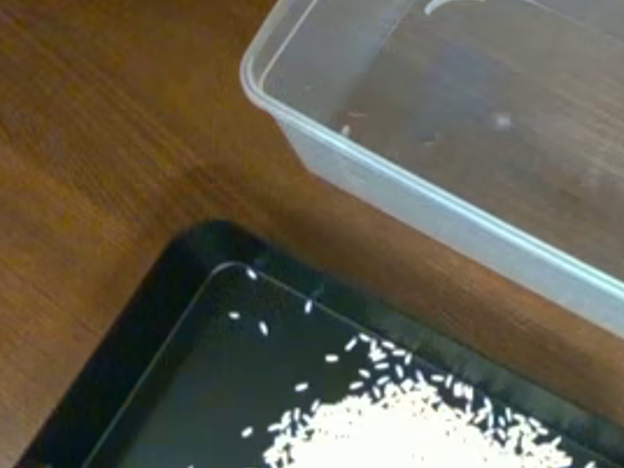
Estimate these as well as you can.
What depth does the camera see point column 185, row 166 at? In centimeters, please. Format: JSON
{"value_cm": 45.1}
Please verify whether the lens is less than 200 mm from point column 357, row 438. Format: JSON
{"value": false}
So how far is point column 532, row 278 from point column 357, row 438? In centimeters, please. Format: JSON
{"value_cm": 11.7}
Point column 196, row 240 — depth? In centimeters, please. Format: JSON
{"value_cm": 39.8}
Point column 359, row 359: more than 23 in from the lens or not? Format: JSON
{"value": false}
